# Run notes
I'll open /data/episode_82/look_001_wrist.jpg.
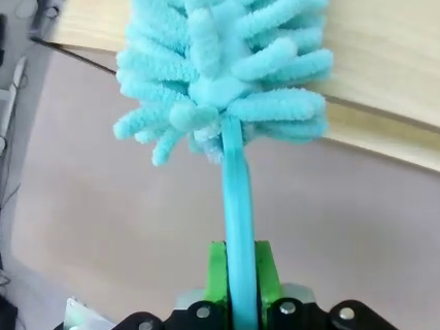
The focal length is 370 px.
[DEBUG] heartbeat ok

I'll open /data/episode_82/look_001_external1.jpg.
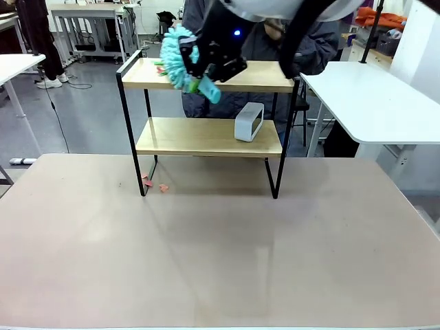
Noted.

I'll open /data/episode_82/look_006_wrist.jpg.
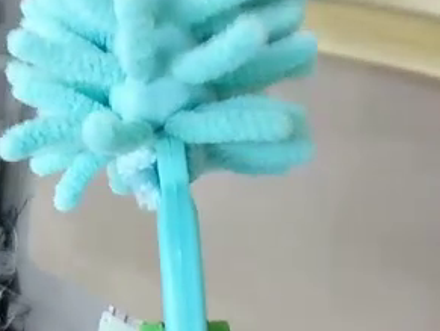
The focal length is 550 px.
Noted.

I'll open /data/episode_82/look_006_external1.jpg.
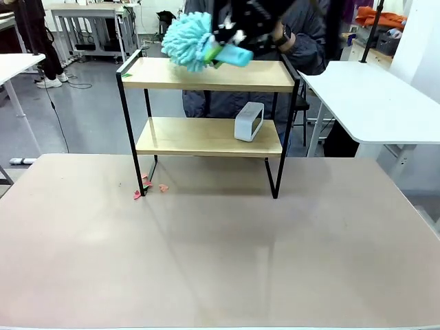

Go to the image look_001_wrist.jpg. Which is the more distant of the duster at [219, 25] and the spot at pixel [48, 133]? the spot at pixel [48, 133]
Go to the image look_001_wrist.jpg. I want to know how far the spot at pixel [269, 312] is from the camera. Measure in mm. 115 millimeters
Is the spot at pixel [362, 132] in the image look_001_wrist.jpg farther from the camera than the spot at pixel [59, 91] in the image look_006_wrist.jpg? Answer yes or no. yes
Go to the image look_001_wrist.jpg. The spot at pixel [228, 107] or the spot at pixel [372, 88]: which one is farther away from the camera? the spot at pixel [372, 88]
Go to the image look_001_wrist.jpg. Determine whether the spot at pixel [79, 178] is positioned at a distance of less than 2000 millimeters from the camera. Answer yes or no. yes
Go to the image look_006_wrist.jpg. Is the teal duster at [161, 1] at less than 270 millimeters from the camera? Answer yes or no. yes
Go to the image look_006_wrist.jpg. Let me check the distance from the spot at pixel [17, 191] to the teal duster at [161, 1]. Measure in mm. 2271 millimeters
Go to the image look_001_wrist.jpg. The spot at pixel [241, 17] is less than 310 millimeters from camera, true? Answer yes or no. yes
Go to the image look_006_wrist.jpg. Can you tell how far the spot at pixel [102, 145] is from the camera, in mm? 129 millimeters
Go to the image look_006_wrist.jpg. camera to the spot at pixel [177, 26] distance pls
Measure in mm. 137 millimeters
